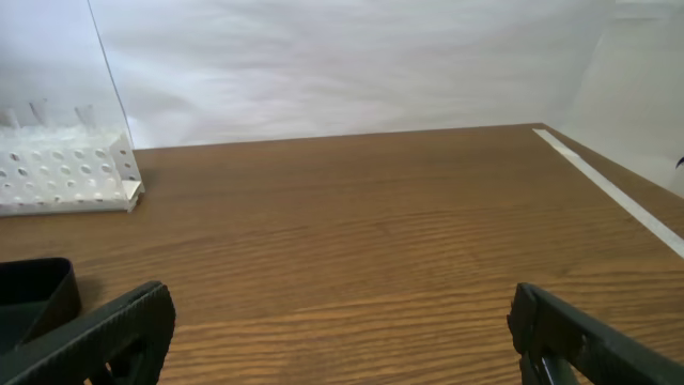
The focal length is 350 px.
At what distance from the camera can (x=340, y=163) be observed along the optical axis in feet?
1.80

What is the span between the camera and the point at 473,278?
345 mm

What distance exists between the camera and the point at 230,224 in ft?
1.36

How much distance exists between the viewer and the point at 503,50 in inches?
24.29

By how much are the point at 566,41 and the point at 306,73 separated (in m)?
0.48

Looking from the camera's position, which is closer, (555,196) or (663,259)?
(663,259)

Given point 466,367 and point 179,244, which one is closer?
point 466,367

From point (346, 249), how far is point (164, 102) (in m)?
0.40

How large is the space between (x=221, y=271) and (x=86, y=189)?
0.21 m

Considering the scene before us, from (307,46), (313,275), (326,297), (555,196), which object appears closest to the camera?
(326,297)

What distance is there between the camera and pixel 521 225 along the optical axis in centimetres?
42.3

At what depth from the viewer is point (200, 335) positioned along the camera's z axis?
285mm

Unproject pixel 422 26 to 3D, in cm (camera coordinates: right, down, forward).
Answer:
(13.1, -27.7, 56.6)

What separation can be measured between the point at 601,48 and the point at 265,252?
0.71 metres

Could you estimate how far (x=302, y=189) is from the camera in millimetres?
482

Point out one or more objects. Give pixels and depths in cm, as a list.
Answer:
- tray (31,294): 30.6 cm
- rack (64,170): 39.8 cm

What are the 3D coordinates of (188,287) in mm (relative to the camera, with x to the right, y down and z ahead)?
(-145, 86, 328)

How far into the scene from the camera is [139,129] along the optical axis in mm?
566
